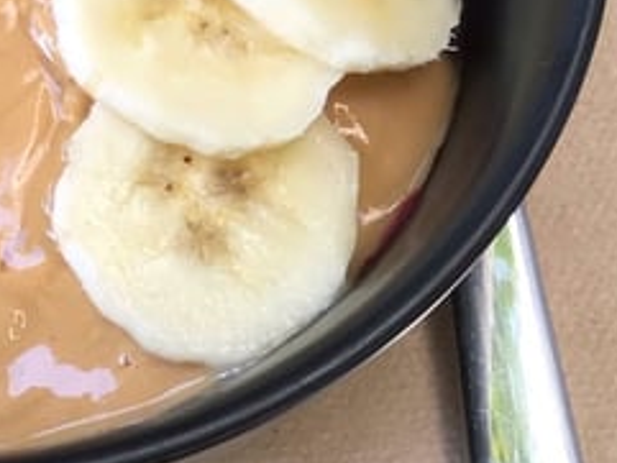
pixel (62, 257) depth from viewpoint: 29.2 cm
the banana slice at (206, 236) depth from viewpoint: 29.1 cm
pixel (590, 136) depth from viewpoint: 31.2 cm
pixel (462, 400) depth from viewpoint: 29.5 cm
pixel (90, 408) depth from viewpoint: 28.7 cm
